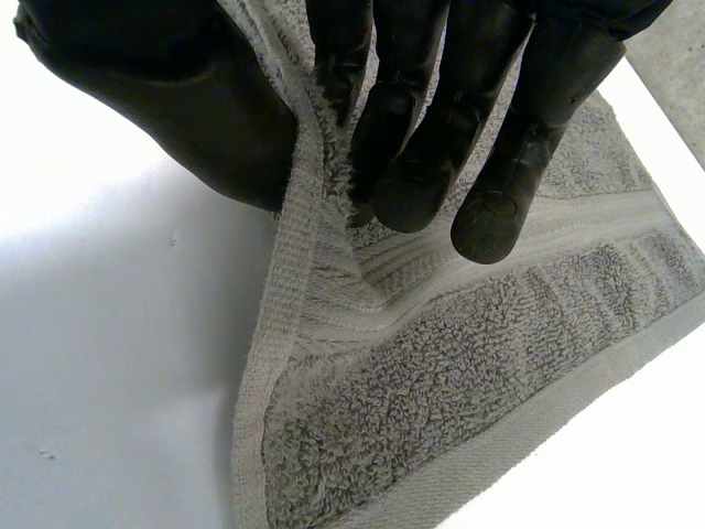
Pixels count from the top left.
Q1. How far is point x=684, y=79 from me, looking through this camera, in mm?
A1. 531 millimetres

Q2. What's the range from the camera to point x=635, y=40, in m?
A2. 0.563 metres

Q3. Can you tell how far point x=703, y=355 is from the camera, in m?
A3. 0.312 metres

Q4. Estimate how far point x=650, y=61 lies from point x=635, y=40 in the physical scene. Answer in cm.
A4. 3.6 centimetres

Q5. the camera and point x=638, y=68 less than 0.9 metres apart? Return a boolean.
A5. True

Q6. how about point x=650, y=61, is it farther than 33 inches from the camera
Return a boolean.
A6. False

